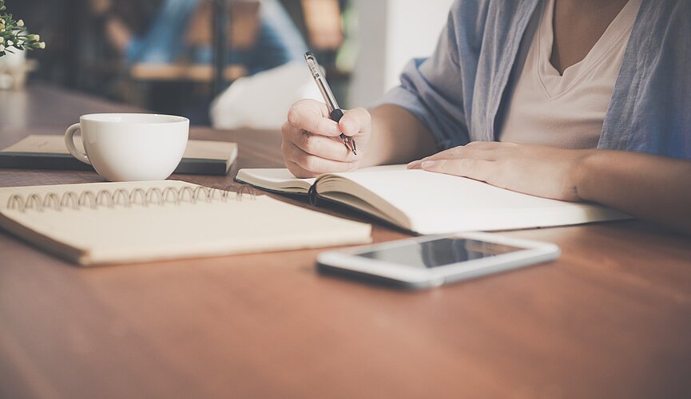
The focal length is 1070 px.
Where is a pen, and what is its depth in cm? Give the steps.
Pixel: (327, 97)
Endpoints: (307, 52), (355, 154)
Size in pixels = √((355 - 307)² + (154 - 52)²) = 113 px
Actual size ≈ 10.1 cm
Distance = focal length × actual size / size in pixels = 1070 × 10.1 / 113 = 95.6 cm
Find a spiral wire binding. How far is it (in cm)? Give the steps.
Pixel: (129, 196)
Endpoints: (7, 203), (254, 191)
Size in pixels = √((254 - 7)² + (203 - 191)²) = 247 px
Actual size ≈ 17.6 cm
Distance = focal length × actual size / size in pixels = 1070 × 17.6 / 247 = 76.2 cm
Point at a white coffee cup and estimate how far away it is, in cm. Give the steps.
Pixel: (130, 144)
Endpoints: (65, 142), (186, 145)
Size in pixels = √((186 - 65)² + (145 - 142)²) = 121 px
Actual size ≈ 9.9 cm
Distance = focal length × actual size / size in pixels = 1070 × 9.9 / 121 = 87.5 cm
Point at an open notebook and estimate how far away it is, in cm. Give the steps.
Pixel: (431, 200)
Endpoints: (236, 178), (629, 216)
Size in pixels = √((629 - 236)² + (216 - 178)²) = 395 px
Actual size ≈ 29.5 cm
Distance = focal length × actual size / size in pixels = 1070 × 29.5 / 395 = 79.9 cm
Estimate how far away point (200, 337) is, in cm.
56.4
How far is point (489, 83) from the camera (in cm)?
117.5
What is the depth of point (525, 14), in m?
1.127
